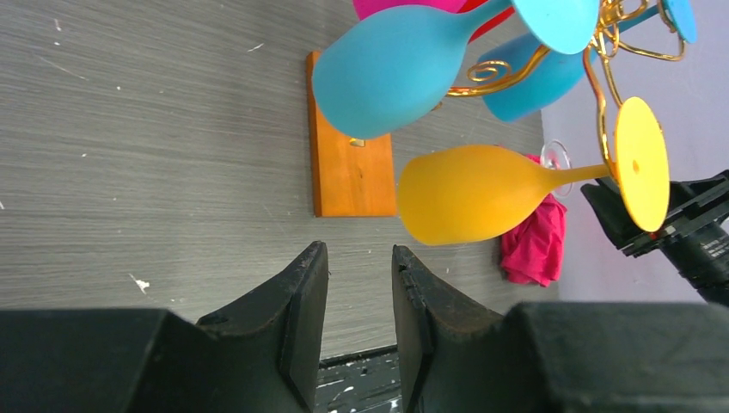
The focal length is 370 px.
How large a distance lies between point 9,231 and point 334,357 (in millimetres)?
337

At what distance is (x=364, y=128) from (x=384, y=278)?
11.53 inches

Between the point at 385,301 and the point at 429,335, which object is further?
the point at 385,301

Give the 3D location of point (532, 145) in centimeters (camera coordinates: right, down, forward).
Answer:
(36.4, -13.7, 80.2)

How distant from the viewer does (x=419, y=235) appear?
1.011ft

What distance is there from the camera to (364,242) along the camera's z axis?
19.77 inches

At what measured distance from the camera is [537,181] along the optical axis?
0.251 metres

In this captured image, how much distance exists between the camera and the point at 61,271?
12.17 inches

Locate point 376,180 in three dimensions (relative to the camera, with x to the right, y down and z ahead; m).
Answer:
(0.017, -0.039, 0.501)

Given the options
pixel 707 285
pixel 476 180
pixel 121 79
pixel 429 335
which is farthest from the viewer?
pixel 707 285

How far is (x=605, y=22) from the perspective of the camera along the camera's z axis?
244 mm

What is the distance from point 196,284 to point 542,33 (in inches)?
14.11

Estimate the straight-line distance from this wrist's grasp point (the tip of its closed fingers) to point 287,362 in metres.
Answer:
0.078

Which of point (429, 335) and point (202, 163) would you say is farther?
point (202, 163)

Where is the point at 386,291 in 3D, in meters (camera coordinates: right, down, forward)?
(0.030, 0.114, 0.513)

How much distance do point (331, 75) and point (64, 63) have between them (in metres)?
0.259

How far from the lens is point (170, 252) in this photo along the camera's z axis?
1.182 feet

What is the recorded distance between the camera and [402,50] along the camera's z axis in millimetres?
215

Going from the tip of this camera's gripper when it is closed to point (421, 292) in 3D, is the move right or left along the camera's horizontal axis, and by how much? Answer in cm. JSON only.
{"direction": "right", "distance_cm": 1.7}

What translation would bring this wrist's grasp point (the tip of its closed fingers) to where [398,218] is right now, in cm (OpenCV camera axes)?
(5.2, -0.3, 39.3)

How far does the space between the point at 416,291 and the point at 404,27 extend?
17.5 centimetres

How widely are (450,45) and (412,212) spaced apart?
133mm

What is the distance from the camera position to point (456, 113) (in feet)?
2.153

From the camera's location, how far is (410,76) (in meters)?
0.219

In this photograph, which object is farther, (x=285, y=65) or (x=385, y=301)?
(x=385, y=301)

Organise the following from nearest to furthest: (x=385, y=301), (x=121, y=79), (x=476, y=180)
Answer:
(x=476, y=180), (x=121, y=79), (x=385, y=301)

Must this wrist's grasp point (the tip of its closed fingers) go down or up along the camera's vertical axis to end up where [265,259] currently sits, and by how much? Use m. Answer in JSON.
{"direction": "down", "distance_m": 0.039}
